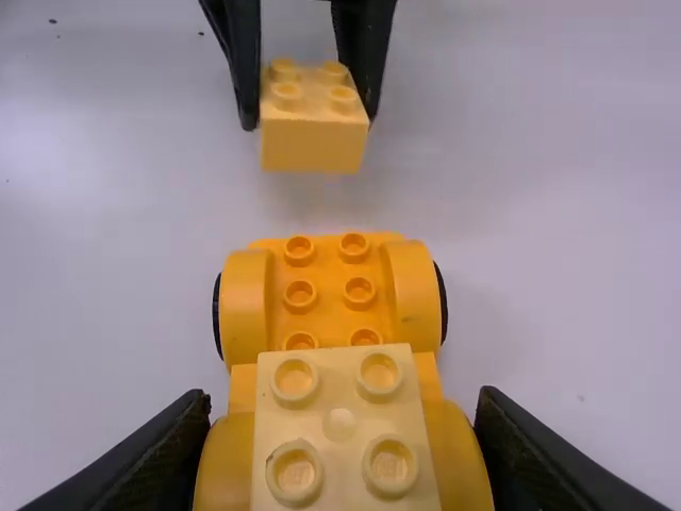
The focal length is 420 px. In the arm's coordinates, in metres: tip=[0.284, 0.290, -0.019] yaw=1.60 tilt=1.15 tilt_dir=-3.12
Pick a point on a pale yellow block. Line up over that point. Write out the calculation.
Pale yellow block: pixel (338, 427)
Going straight down, the gripper lands at: (344, 413)
Offset right in the picture ≈ -0.001 m
Offset up in the picture ≈ -0.009 m
Picture right, in the arm's axes = (cos(yaw), sin(yaw)) = (cos(1.60), sin(1.60)) = (-0.029, 1.000)
Picture up, in the arm's axes = (-sin(yaw), cos(yaw)) = (-1.000, -0.029)
Move = offset right * picture right + offset up * picture up = -0.001 * (-0.029, 1.000) + (-0.009) * (-1.000, -0.029) = (0.009, -0.001) m
Goal = tip + move = (0.284, 0.290) + (0.009, -0.001) = (0.293, 0.289) m
Length of the move = sqrt(0.009^2 + (-0.001)^2) = 0.009 m
Lined up already (within 0.02 m)? 0.009 < 0.02, so yes
